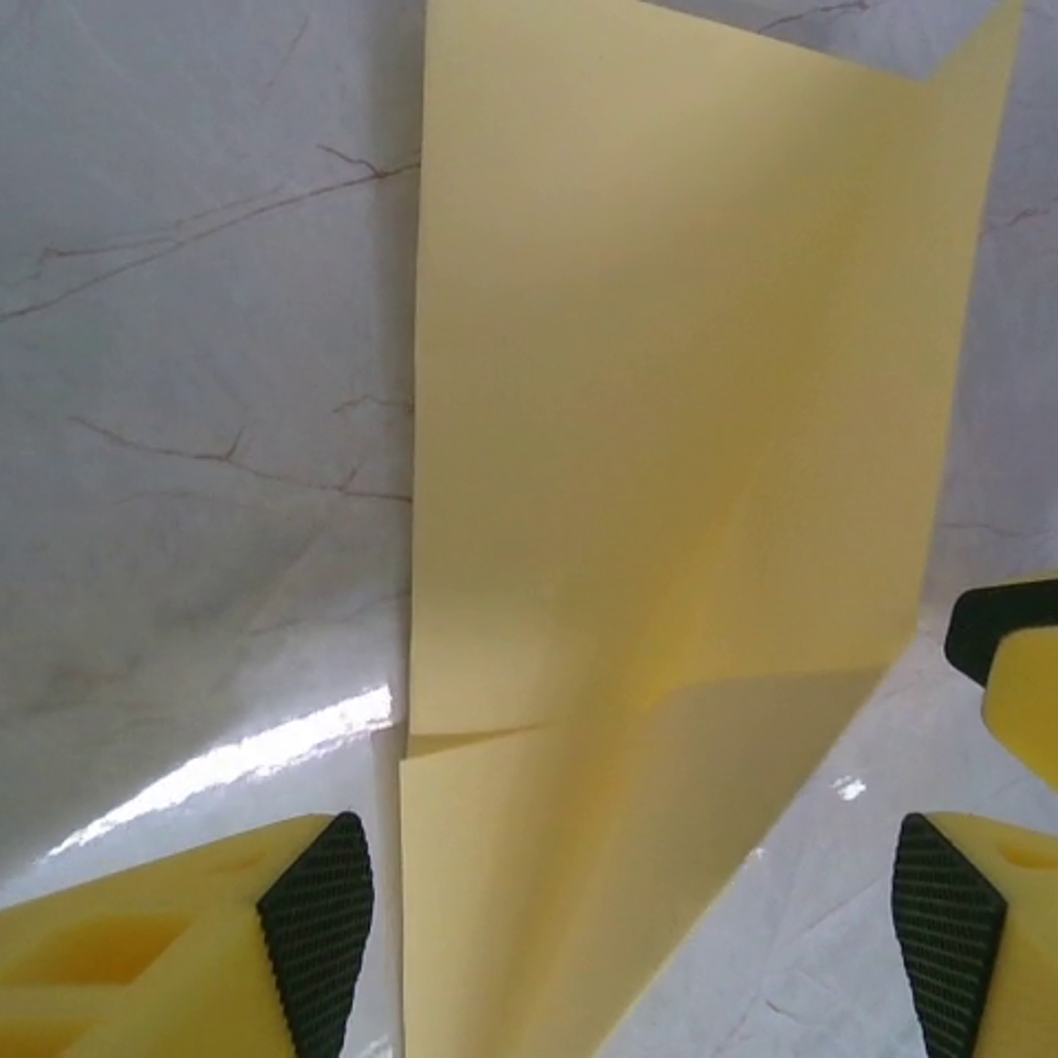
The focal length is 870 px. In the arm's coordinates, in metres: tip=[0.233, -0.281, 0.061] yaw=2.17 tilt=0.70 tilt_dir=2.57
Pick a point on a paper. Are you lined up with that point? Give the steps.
Paper: pixel (695, 230)
Going straight down, the gripper lands at: (440, 725)
Offset right in the picture ≈ 0.046 m
Offset up in the picture ≈ 0.073 m
Picture right, in the arm's axes = (cos(yaw), sin(yaw)) = (cos(2.17), sin(2.17)) = (-0.564, 0.826)
Picture up, in the arm's axes = (-sin(yaw), cos(yaw)) = (-0.826, -0.564)
Move = offset right · picture right + offset up · picture up = 0.046 · (-0.564, 0.826) + 0.073 · (-0.826, -0.564) = (-0.086, -0.003) m
New position = tip + move = (0.233, -0.281) + (-0.086, -0.003) = (0.147, -0.284) m
Length of the move = √((-0.086)² + (-0.003)²) = 0.086 m
Lined up (within 0.02 m)? 0.086 ≥ 0.02, so no
